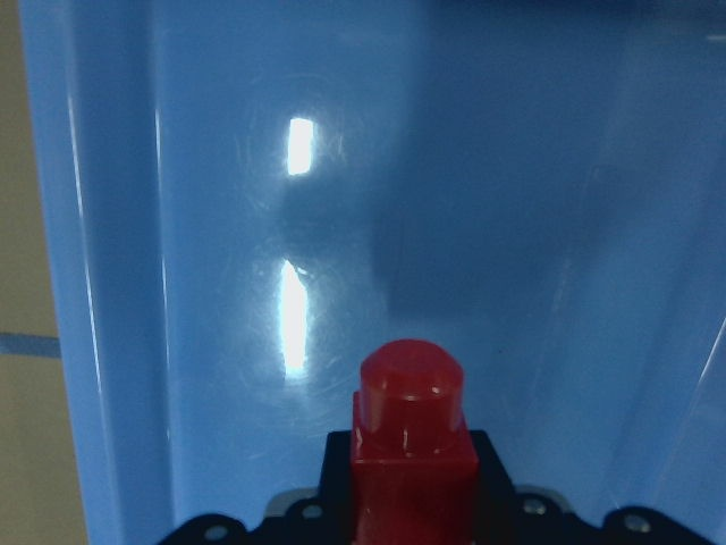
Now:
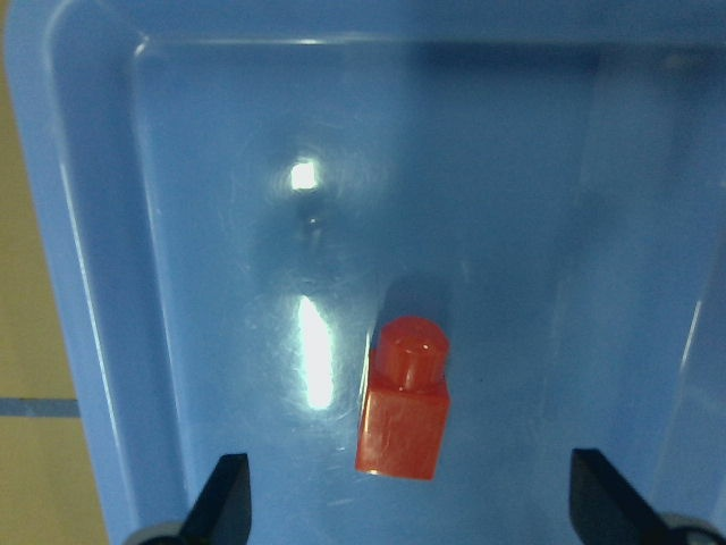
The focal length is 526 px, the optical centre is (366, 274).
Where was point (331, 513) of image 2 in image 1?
hidden
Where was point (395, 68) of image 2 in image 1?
out of view
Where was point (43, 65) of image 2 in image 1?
out of view
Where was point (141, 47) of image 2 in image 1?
out of view
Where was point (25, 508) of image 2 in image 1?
out of view
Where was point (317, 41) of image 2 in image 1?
out of view
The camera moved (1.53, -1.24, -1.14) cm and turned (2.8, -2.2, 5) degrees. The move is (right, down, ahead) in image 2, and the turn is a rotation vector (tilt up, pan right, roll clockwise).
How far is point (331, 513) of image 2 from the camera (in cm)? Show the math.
In image 1: hidden, so can't triangulate
Depth by eye ≈ 24.7 cm
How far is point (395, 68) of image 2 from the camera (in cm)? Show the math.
In image 1: out of view, so can't triangulate
Depth by eye ≈ 17.7 cm
